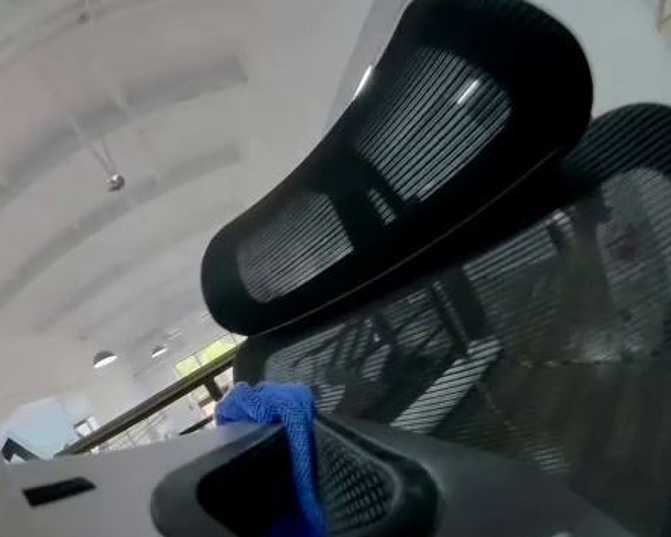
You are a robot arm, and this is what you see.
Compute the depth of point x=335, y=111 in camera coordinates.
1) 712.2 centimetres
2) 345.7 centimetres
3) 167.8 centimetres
3) 167.8 centimetres
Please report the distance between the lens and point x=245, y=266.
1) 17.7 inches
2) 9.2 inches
2) 9.2 inches
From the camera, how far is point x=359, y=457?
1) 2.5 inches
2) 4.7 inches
1) 2.5 inches
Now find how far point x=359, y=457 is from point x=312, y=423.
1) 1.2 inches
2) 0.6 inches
1) 1.2 inches
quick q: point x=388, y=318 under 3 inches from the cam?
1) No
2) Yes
1) No
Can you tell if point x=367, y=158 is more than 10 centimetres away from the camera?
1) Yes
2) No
1) Yes
